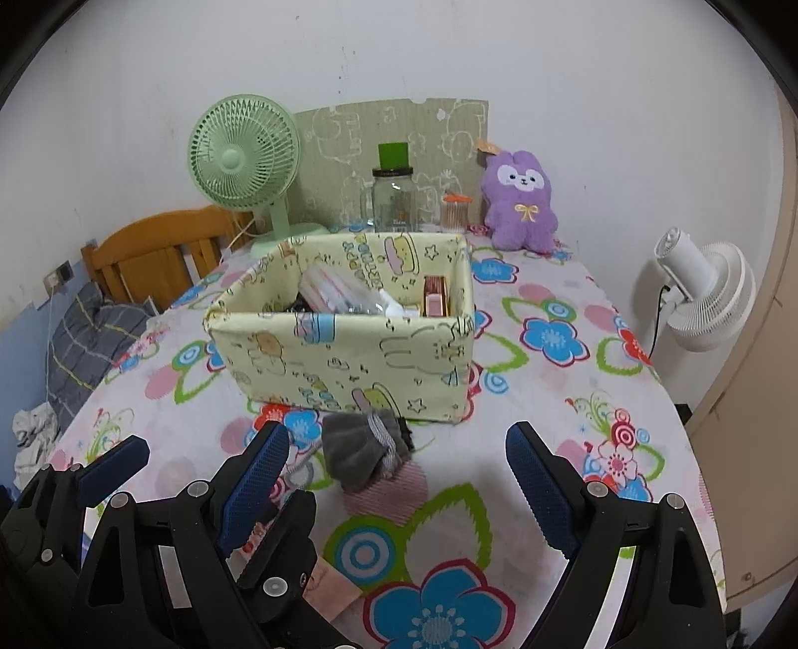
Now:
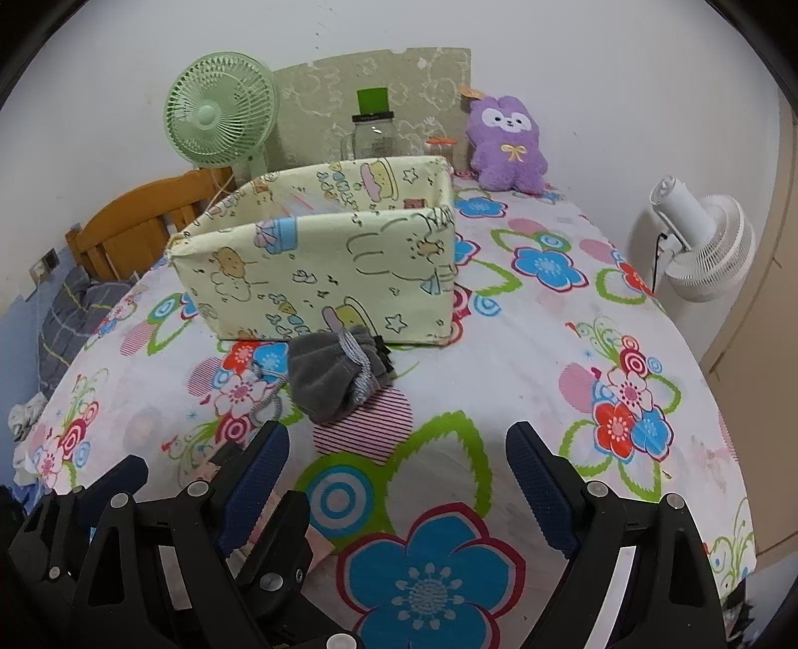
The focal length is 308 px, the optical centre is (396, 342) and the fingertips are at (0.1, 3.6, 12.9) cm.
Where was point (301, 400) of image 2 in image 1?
[336, 475]
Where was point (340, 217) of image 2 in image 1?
[375, 321]
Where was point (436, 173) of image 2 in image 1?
[455, 253]
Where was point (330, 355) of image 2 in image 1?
[361, 436]
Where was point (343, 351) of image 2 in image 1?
[373, 433]
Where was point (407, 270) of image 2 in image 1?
[431, 367]
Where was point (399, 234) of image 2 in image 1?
[426, 339]
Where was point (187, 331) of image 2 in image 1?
[215, 385]
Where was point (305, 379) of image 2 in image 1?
[339, 456]
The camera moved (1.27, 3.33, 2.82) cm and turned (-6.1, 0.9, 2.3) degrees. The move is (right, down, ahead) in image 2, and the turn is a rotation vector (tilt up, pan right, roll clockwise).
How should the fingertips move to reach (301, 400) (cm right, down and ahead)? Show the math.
In image 1: (336, 475)
Lens distortion: too large to triangulate
Depth by eye ≈ 15.6 cm
Right of the camera ≈ -5.0 cm
Down from the camera ≈ 3.1 cm
From the fingertips = (right, down, depth) - fingertips = (-5.0, 3.1, 15.6) - (0.1, 3.6, 12.9) = (-5.1, -0.5, 2.7) cm
Between the fingers? no
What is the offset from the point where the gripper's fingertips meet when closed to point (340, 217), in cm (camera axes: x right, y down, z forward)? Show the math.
In image 1: (375, 321)
Lens distortion: too large to triangulate
Depth by eye ≈ 14.5 cm
Right of the camera ≈ -2.8 cm
Down from the camera ≈ -6.3 cm
From the fingertips = (right, down, depth) - fingertips = (-2.8, -6.3, 14.5) - (0.1, 3.6, 12.9) = (-2.9, -9.9, 1.6) cm
Between the fingers? no
